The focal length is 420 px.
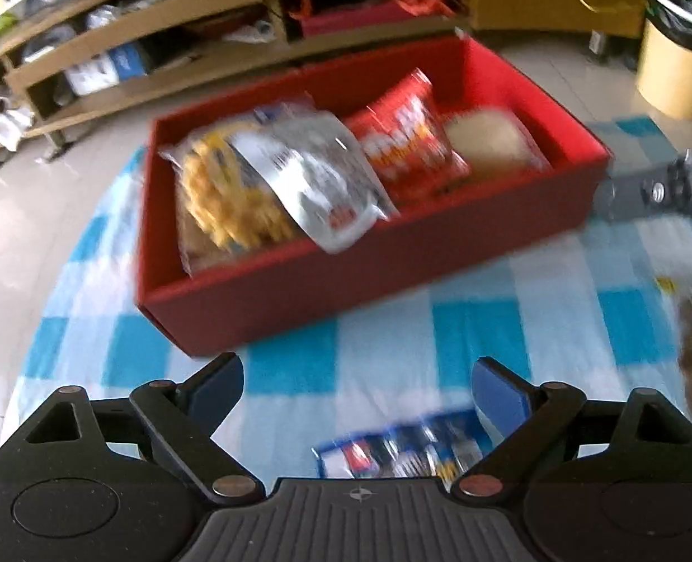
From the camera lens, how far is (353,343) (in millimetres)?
241

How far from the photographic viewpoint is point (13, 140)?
842 mm

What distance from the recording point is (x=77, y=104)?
0.850m

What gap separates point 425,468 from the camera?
18.3cm

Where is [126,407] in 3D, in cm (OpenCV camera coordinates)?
(-5.3, 3.1, 8.8)

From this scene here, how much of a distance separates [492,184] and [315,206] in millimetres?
92

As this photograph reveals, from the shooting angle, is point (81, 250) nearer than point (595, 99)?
Yes

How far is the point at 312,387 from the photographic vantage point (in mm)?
230

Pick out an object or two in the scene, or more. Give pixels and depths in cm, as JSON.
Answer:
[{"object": "red box", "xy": [361, 269], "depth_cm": 22.1}, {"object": "red Trolli bag", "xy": [406, 140], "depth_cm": 25.8}, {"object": "pale bun", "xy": [489, 140], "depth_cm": 24.9}, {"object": "yellow snack bag", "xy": [227, 190], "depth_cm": 20.9}, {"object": "silver packet", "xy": [316, 179], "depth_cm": 20.0}, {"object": "blue checked cloth", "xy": [389, 329], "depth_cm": 24.3}]

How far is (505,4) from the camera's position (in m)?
0.670

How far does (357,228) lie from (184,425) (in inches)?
5.34

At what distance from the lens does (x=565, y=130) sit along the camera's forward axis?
239 millimetres

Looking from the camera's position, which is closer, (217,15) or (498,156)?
(498,156)

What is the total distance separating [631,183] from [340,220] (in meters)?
0.130

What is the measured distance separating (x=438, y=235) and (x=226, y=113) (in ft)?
0.670

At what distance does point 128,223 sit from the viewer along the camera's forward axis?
1.084ft

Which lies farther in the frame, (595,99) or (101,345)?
(595,99)

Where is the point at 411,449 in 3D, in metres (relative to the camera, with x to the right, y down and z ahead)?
(0.032, 0.083, 0.192)
